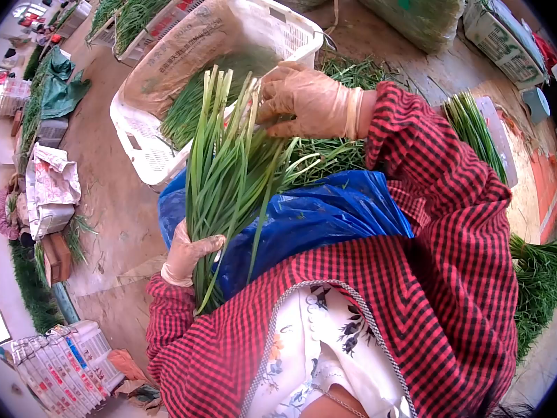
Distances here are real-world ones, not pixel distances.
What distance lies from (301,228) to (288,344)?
0.735 ft

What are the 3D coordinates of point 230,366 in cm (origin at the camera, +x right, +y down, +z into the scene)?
(-5.4, 18.1, 19.2)

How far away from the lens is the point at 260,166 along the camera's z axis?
284 millimetres

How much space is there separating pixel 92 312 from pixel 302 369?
6.584 feet

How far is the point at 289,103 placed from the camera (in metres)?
0.210

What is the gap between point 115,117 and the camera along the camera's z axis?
55.4 centimetres

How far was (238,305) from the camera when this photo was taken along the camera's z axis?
26.9cm

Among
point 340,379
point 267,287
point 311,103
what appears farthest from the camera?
point 267,287

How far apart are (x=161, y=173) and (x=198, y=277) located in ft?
1.315

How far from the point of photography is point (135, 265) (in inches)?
38.38

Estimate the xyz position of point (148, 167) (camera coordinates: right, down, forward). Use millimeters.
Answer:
(-399, -129, 561)

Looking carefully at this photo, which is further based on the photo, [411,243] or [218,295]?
[218,295]

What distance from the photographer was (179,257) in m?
0.290

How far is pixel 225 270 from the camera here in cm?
41.6

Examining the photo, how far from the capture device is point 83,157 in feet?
3.420

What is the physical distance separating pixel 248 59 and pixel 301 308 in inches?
36.67

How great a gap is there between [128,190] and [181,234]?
956 millimetres

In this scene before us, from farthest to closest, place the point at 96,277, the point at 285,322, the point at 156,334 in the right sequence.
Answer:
the point at 96,277 → the point at 156,334 → the point at 285,322

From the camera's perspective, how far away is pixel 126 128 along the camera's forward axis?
58.6 cm

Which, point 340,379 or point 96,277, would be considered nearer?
point 340,379

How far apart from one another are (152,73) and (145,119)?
21.1cm

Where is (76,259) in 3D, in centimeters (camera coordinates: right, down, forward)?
(-167.9, 41.4, 114.2)
